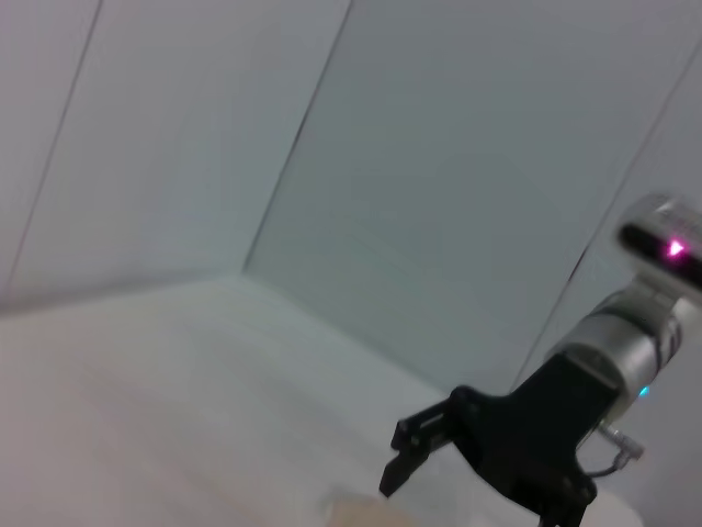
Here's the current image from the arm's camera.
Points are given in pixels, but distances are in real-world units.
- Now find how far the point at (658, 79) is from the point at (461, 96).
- 21.7 centimeters.
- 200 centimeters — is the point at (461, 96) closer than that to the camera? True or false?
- True.
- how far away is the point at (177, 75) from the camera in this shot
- 61.2 centimeters.
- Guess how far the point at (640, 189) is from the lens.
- 77.2 centimeters.
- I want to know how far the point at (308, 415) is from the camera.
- 66.5 centimeters.
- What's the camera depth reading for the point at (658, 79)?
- 75.1 centimeters.
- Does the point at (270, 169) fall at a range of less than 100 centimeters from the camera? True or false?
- True.
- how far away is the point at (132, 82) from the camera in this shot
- 56.7 centimeters.
